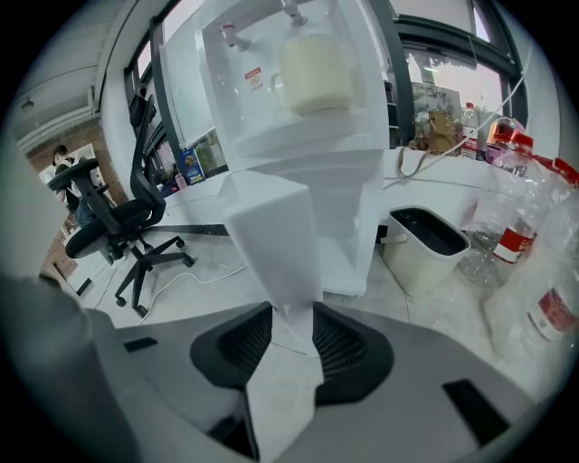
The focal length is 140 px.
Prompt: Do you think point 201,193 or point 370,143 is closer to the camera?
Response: point 370,143

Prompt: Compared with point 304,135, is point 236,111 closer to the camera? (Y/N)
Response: N.

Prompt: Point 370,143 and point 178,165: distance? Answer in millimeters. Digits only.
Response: 1570

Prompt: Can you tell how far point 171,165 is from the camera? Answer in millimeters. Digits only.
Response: 1176

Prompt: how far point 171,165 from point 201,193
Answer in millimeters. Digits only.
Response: 1041

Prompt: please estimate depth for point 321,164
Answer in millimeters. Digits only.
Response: 199

